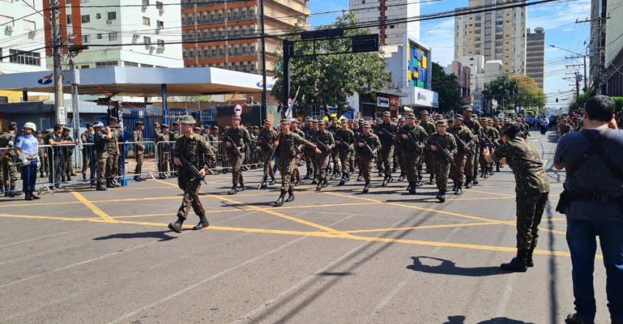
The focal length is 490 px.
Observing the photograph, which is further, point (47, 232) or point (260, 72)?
point (260, 72)

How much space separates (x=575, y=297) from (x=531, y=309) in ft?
1.65

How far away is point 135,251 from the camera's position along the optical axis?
6.75m

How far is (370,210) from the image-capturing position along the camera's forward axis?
9.67 m

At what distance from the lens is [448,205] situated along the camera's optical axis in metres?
10.2

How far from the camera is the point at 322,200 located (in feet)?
36.7

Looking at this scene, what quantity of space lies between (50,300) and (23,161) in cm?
807

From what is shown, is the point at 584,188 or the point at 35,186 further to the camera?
the point at 35,186

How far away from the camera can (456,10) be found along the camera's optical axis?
54.9 ft

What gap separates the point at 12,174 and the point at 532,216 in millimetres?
12385

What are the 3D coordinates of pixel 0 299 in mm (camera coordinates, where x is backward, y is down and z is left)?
(-4973, 1392, 3142)

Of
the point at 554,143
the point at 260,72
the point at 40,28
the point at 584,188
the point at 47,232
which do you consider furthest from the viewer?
the point at 260,72

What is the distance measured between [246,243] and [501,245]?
3543 millimetres

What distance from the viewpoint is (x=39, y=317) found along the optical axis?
445cm

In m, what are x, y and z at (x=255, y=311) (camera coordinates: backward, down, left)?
(-4.52, 1.37, 0.51)

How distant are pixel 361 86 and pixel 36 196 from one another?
2188cm

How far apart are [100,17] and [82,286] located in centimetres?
6008

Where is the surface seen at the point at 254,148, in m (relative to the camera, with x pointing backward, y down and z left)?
(-20.05, -0.54, 2.34)

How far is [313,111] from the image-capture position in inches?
1324

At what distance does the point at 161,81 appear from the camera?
2809 centimetres

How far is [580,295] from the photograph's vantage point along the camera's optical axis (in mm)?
4035

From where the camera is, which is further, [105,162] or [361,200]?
[105,162]

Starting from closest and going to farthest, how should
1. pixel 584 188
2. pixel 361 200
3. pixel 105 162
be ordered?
pixel 584 188 → pixel 361 200 → pixel 105 162
